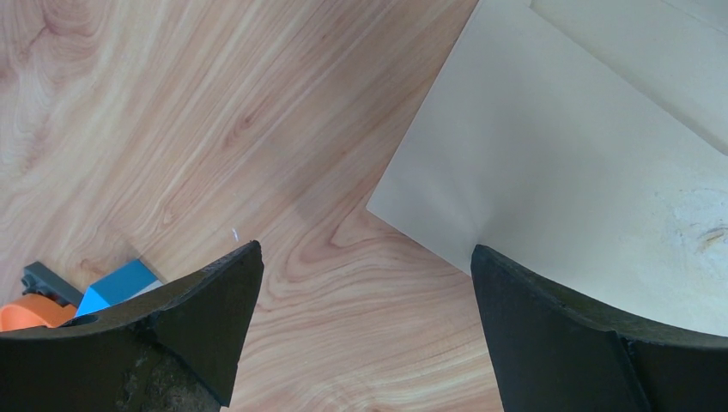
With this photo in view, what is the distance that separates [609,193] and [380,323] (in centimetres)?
11.6

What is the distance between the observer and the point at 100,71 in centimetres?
18.6

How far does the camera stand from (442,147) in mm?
140

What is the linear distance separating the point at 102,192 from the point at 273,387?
162mm

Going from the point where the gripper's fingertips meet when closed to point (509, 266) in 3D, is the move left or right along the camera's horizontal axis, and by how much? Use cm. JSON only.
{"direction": "right", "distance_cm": 4.5}

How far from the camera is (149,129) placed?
0.623ft

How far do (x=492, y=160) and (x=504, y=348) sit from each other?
0.064 metres

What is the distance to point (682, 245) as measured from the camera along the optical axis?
123 millimetres

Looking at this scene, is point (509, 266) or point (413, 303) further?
point (413, 303)

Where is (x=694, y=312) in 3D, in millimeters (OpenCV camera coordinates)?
(115, 36, 130)

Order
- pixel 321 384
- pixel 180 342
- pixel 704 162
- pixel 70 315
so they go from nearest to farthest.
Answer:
1. pixel 180 342
2. pixel 704 162
3. pixel 321 384
4. pixel 70 315

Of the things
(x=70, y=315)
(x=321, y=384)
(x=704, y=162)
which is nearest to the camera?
(x=704, y=162)

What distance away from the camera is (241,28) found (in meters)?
0.150

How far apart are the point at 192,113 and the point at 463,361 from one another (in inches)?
6.90

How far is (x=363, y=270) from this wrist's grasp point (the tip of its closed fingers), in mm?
30

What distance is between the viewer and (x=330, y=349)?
20.6 cm

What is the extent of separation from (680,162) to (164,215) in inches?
9.33

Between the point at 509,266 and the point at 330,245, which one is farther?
the point at 330,245

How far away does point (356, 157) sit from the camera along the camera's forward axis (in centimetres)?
15.5

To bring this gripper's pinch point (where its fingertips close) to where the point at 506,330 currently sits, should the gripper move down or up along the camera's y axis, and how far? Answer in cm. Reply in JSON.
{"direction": "down", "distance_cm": 1.9}

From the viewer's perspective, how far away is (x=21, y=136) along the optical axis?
231 millimetres

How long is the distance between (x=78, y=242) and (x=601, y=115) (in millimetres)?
313

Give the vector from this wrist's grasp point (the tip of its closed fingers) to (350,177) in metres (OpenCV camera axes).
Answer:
(-0.007, -0.031, 0.010)

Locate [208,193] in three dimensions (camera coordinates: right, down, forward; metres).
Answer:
(-0.085, -0.008, 0.193)

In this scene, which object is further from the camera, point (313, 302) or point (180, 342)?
point (313, 302)

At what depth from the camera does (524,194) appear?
0.135 metres

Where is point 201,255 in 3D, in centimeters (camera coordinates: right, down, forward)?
(-9.8, 2.6, 21.4)
